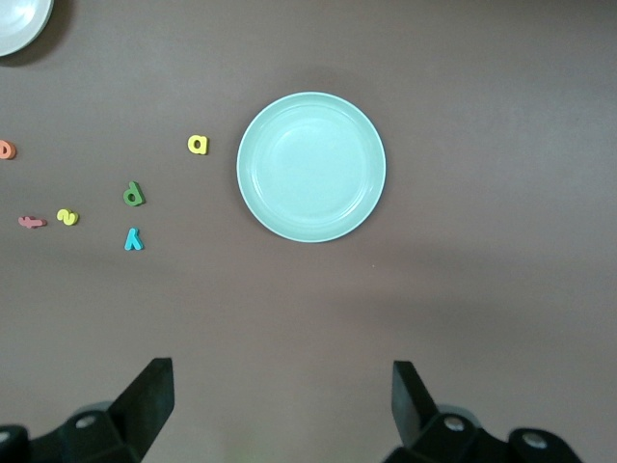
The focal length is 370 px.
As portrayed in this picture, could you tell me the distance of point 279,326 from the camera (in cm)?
57.8

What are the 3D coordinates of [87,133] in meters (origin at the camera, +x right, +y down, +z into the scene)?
(-0.311, -0.138, 0.515)

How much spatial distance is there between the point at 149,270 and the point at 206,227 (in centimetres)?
11.2

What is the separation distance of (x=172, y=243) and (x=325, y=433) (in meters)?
0.40

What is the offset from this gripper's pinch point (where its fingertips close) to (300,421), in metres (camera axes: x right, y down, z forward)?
(-0.007, 0.252, 0.453)

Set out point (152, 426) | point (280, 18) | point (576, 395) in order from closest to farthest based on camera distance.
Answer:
point (152, 426) < point (280, 18) < point (576, 395)

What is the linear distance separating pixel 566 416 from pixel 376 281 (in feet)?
1.31

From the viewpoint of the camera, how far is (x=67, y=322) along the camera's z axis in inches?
22.77

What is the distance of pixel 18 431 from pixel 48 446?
1.8cm

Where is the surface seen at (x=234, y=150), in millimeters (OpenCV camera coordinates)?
(-106, -114, 519)

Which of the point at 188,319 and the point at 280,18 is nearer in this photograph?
the point at 280,18

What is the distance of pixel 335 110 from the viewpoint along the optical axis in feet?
1.60

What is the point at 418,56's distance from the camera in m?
0.49

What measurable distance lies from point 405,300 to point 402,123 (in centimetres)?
25.9

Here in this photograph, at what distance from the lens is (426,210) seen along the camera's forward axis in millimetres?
536

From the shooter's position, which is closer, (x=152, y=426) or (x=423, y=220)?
(x=152, y=426)

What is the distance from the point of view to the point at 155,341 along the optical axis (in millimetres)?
585

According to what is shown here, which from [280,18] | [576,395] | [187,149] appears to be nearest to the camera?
[280,18]

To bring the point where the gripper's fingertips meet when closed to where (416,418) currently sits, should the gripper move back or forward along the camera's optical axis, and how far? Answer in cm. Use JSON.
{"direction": "back", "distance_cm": 4.9}

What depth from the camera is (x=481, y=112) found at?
0.51 m

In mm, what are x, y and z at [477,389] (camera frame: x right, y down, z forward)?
(270, 253, 600)

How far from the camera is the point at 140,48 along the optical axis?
1.606 ft

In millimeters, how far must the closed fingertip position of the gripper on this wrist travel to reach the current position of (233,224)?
398

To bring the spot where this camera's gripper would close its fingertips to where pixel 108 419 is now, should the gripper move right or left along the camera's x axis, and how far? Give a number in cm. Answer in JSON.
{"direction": "left", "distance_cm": 5.0}

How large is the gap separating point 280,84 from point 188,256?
27.8 centimetres

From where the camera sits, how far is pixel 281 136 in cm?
50.3

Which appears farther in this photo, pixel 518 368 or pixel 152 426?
pixel 518 368
